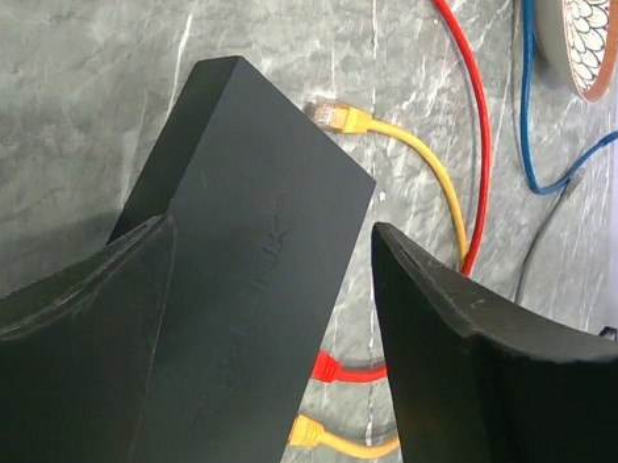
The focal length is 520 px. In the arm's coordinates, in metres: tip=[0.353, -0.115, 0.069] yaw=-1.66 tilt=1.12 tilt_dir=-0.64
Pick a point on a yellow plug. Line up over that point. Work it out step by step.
Yellow plug: at (341, 117)
Where the gripper would land: (205, 223)
Gap right in the image ≈ 0.090 m
Gap up in the image ≈ 0.042 m
Image right, in the arm's axes = (cos(yaw), sin(yaw)) = (cos(-1.66), sin(-1.66)) = (-0.089, -0.996)
Image up, in the arm's axes = (-sin(yaw), cos(yaw)) = (0.996, -0.089)
Move = gap right × image right + gap up × image up = 0.090 × (-0.089, -0.996) + 0.042 × (0.996, -0.089) = (0.034, -0.093) m
Target = tip + move = (0.353, -0.115) + (0.034, -0.093) = (0.387, -0.208) m
Distance to move = √(0.034² + (-0.093)²) = 0.099 m
Lined up already (within 0.02 m)? 0.099 ≥ 0.02, so no
